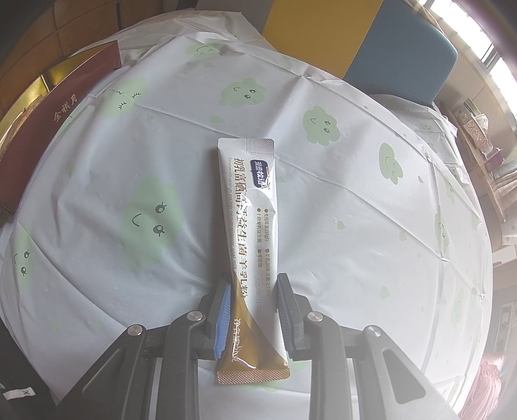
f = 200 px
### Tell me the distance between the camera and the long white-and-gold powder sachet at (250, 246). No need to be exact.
116 millimetres

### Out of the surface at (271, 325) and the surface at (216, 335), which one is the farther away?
the surface at (271, 325)

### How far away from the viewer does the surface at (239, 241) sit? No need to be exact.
115 millimetres

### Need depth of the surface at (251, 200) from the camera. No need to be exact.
124 millimetres

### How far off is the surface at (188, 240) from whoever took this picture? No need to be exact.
123 millimetres

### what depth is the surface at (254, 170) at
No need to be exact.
132 millimetres

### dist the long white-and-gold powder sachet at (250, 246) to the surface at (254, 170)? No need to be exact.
52 millimetres

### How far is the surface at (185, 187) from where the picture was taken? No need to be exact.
135 millimetres

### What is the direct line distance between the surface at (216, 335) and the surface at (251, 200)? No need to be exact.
82 millimetres

